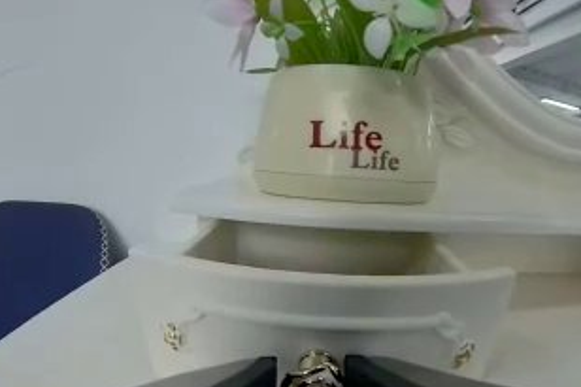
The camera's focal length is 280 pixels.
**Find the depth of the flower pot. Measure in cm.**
14.6

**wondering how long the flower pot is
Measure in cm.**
10.6

